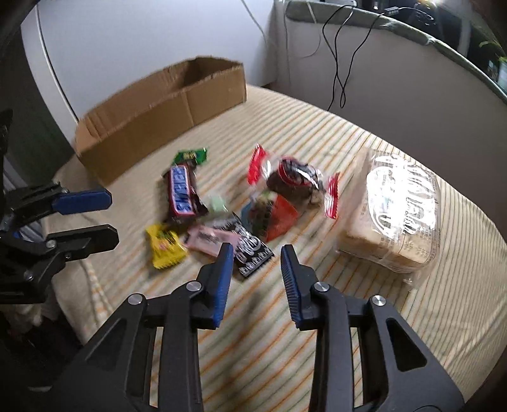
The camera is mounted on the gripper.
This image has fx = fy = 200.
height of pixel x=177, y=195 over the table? Its height is 1.6 centimeters.
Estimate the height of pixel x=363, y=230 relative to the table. It's 2.9 centimeters up.
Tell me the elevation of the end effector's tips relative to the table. The tips are 2.0 centimeters up.
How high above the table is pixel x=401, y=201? Its height is 3.7 centimeters.
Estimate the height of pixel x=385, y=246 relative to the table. Its height is 3.3 centimeters.
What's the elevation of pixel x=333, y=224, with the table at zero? Its height is 0.0 centimeters.
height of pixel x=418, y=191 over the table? Its height is 4.1 centimeters.
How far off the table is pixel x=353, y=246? Its height is 2.1 centimeters.
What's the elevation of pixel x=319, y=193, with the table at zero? Its height is 1.7 centimeters.
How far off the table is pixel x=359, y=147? Its height is 0.0 centimeters.
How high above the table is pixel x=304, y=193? It's 2.1 centimeters up.
